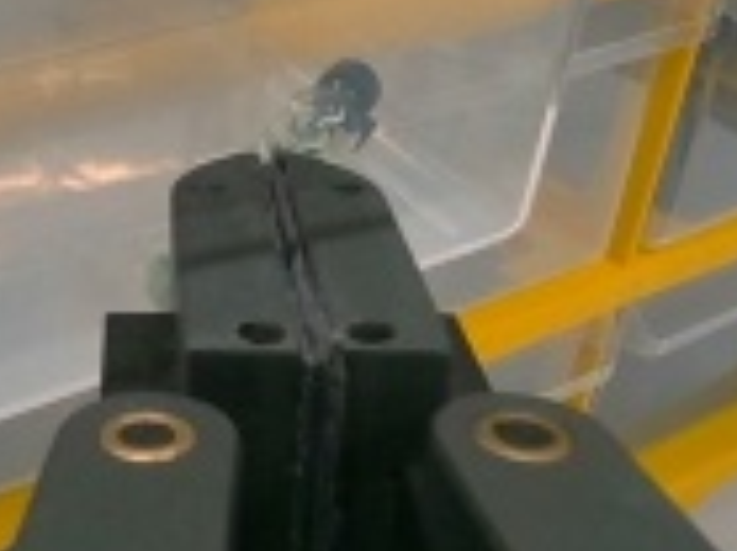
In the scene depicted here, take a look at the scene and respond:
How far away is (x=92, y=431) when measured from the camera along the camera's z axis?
0.240ft

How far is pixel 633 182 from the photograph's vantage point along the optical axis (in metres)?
0.297

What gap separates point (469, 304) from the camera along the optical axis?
0.947ft

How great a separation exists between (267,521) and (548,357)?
8.95 inches

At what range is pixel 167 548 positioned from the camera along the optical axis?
63mm

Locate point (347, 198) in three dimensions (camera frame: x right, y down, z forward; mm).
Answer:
(-3, -8, 117)

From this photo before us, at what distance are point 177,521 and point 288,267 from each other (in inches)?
1.34

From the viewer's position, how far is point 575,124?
10.80 inches

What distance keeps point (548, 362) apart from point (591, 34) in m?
0.097

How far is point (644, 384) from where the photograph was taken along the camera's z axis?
37.4cm

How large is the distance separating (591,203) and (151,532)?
9.59 inches

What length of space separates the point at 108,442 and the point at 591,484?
0.030 meters

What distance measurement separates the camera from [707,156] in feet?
1.030

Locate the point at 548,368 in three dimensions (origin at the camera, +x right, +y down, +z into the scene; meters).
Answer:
(0.044, 0.023, 0.309)

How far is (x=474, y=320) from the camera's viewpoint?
28.8 centimetres

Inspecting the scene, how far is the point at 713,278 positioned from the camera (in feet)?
1.111

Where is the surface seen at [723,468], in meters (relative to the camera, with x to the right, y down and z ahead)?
(0.111, 0.061, 0.403)
